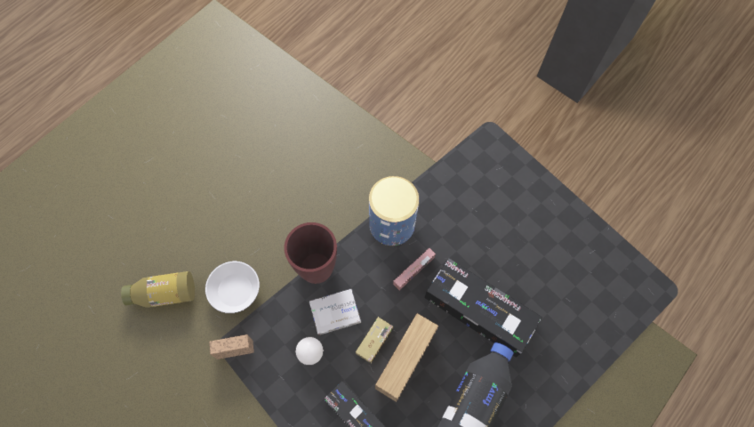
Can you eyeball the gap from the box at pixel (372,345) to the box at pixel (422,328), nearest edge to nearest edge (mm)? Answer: 23
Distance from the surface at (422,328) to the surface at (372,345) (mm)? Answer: 82
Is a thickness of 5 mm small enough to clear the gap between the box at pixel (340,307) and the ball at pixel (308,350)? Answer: Yes.
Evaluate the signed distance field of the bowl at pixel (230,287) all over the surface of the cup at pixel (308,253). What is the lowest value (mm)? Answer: 59
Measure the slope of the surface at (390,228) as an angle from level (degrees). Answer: 90
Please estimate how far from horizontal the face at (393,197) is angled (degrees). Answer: 0
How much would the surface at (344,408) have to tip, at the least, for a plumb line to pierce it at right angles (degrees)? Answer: 0
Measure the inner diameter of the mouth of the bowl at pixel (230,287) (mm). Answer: 79
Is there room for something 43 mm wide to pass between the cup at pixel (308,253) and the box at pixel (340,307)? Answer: No.
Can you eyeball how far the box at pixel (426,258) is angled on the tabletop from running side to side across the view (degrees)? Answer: 44
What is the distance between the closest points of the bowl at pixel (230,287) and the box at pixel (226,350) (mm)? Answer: 42
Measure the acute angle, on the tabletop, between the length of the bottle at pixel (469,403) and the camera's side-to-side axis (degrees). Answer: 60
